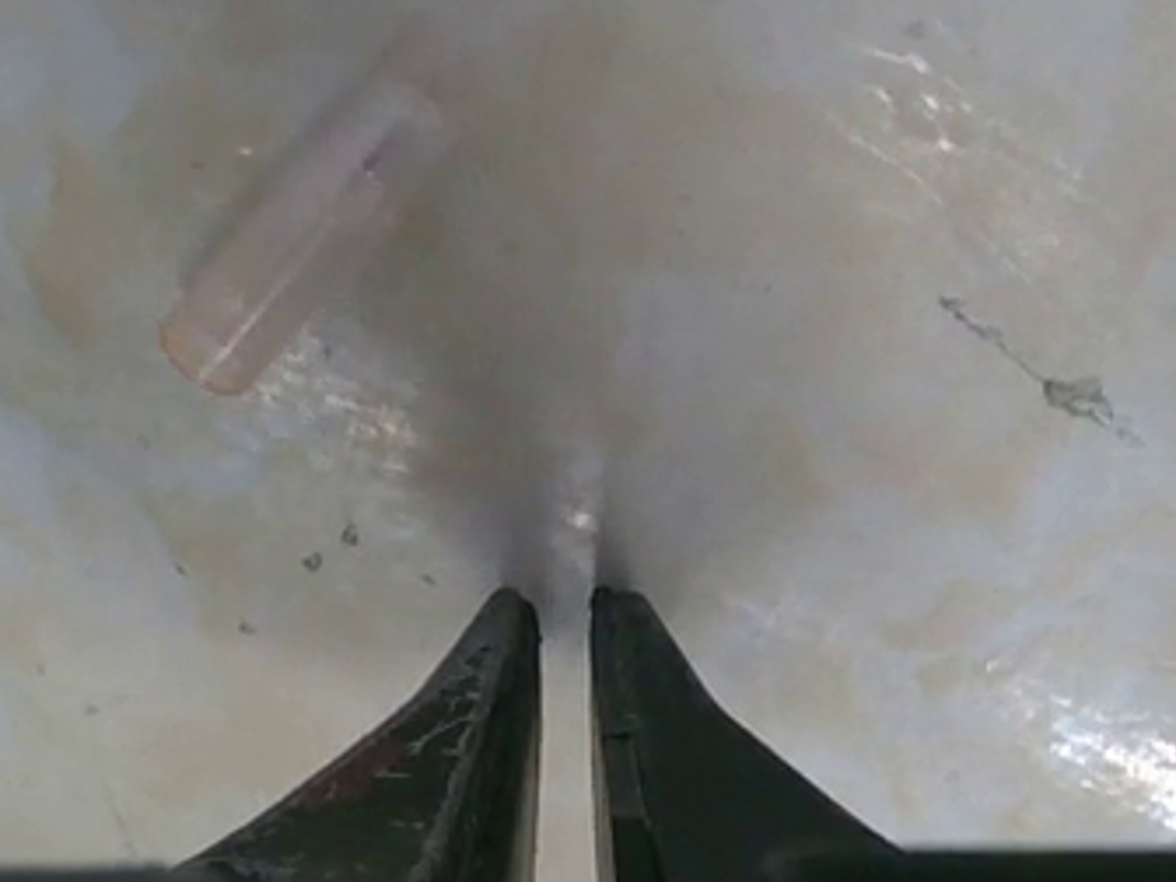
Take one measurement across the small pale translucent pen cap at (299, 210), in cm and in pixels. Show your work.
Physical size ≈ 1.1 cm
Edge pixels: (263, 182), (362, 260)
Size in pixels = √((362 − 263)² + (260 − 182)²) = 126 px
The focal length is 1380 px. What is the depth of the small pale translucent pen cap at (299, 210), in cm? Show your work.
Distance = focal length × physical size ÷ size in pixels = 1380 × 1.1 ÷ 126 = 12.0 cm
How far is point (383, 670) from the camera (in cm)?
15.5
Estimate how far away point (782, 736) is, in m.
0.159
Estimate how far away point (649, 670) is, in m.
0.120
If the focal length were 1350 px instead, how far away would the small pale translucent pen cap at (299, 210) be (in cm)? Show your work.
Distance = focal length × physical size ÷ size in pixels = 1350 × 1.1 ÷ 126 = 11.8 cm
